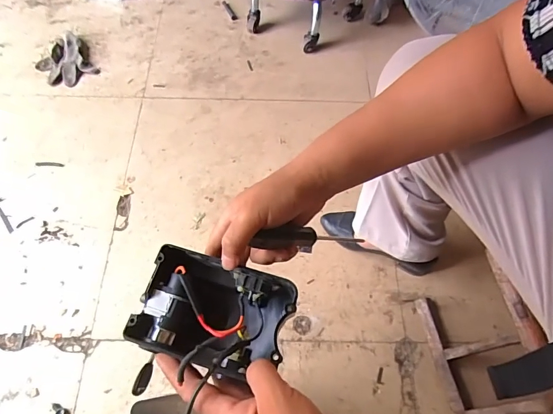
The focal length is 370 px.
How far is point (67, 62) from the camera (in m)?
0.976
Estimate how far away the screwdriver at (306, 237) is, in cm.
39.9
